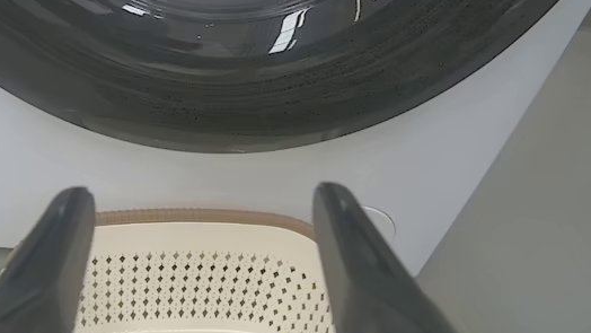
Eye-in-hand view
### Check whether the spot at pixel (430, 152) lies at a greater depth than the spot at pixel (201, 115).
Yes.

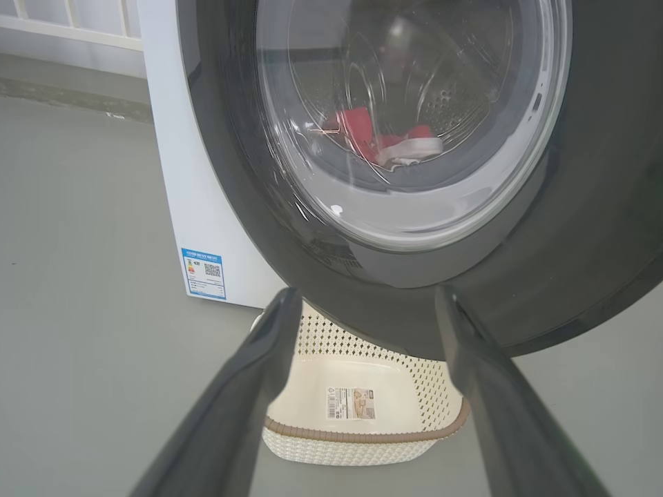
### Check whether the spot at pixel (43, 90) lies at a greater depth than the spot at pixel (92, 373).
Yes.

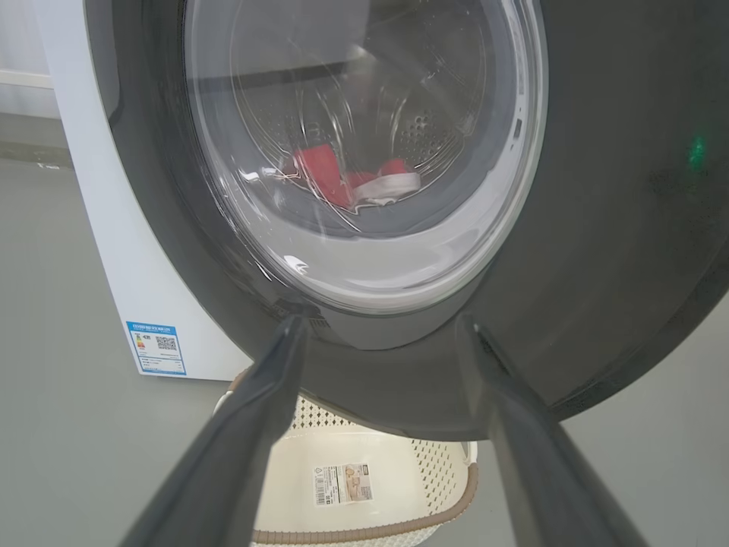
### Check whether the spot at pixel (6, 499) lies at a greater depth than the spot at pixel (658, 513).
No.

